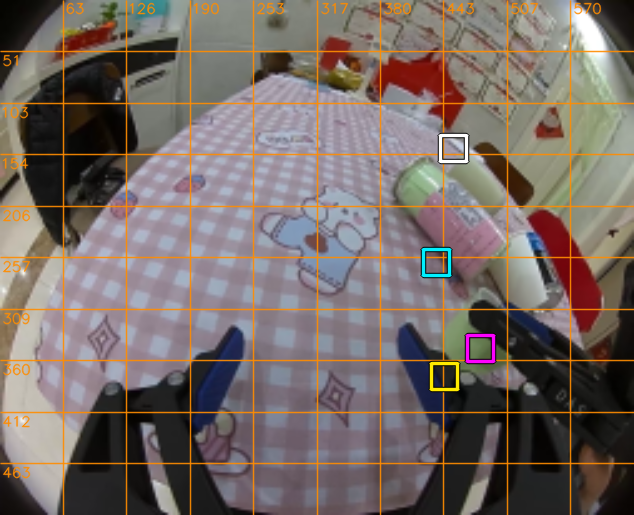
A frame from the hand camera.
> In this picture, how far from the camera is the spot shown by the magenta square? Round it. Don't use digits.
Twelve centimetres.
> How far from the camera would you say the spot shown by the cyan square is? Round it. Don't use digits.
Twenty-three centimetres.
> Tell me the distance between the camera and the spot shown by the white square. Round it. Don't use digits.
Sixty-four centimetres.
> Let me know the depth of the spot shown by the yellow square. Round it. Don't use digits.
Seven centimetres.
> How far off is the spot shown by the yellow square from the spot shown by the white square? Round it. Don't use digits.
Eighty-one centimetres.
